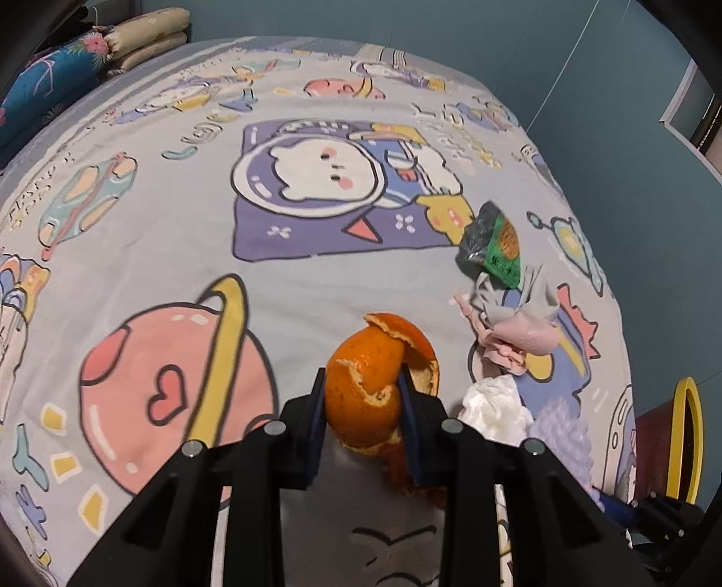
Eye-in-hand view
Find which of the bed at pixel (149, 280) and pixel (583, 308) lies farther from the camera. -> pixel (583, 308)
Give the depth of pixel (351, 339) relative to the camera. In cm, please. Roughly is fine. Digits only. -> 11
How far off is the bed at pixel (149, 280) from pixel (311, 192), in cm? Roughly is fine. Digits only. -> 17
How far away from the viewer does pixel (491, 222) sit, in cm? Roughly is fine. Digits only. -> 20
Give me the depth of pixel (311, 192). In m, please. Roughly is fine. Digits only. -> 0.25
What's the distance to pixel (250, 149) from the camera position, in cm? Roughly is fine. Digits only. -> 27
